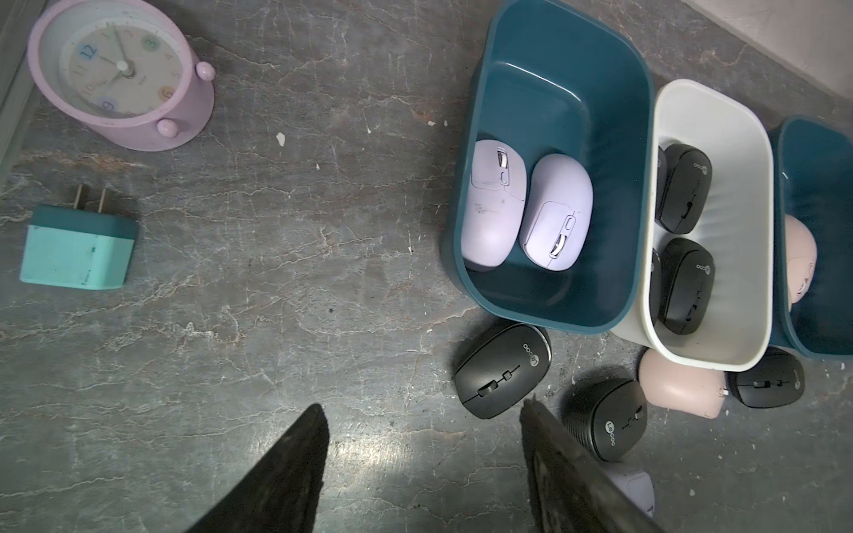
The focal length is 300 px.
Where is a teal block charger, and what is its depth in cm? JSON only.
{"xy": [78, 249], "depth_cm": 18.2}
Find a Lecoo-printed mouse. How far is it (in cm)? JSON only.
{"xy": [607, 422], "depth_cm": 27.2}
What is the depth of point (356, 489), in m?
0.237
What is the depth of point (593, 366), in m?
0.308
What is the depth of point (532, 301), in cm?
28.4
